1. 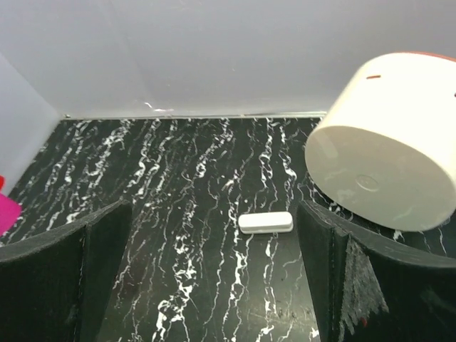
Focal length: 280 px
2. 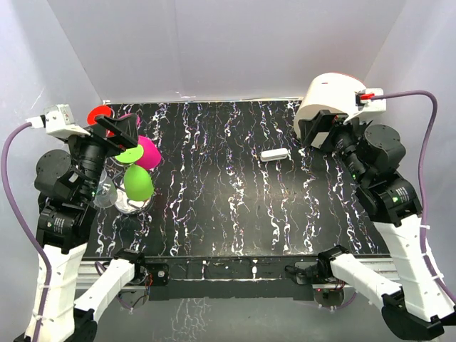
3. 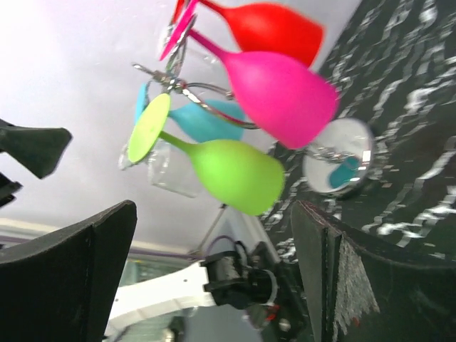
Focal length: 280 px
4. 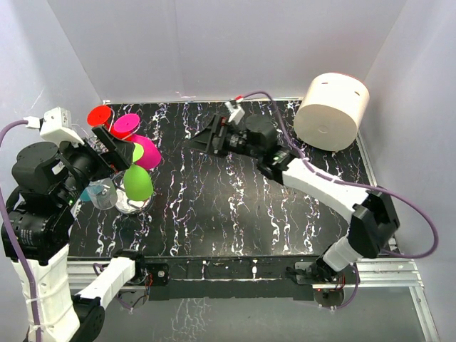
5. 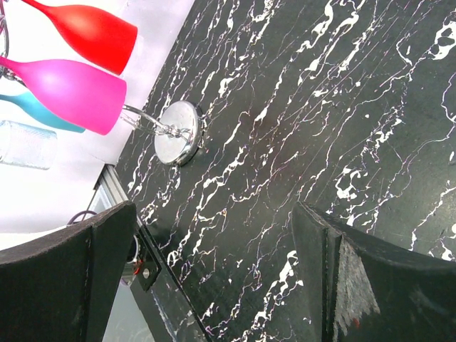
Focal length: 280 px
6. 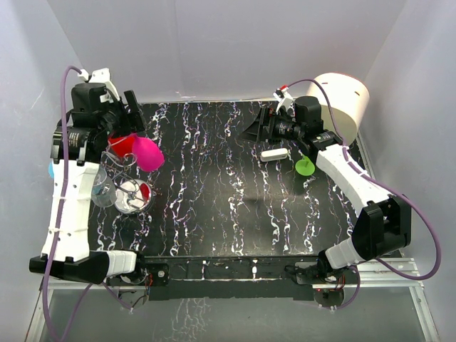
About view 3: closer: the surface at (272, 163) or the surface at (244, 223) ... surface at (272, 163)
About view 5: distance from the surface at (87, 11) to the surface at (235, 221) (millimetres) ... 380
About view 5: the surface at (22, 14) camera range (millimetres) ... 543
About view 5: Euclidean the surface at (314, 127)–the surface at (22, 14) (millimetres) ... 599
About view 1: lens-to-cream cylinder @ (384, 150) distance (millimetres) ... 363
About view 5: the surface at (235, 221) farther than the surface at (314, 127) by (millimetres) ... 63
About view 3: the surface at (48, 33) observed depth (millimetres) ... 491
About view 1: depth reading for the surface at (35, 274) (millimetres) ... 71
